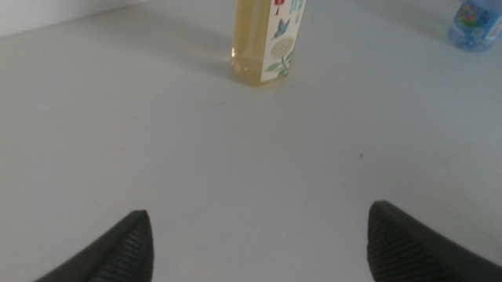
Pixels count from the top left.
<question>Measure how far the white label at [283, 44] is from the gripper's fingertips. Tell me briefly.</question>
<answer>Measured at the fingertips, my distance to the white label at [283, 44] is 0.305 meters.</answer>
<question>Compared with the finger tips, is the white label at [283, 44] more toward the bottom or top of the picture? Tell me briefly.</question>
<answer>The white label at [283, 44] is nearer the top of the picture than the finger tips.</answer>
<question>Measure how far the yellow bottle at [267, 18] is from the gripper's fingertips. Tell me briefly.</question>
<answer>Measured at the fingertips, my distance to the yellow bottle at [267, 18] is 0.274 meters.</answer>
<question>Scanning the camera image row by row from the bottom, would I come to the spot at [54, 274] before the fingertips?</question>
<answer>Yes.</answer>
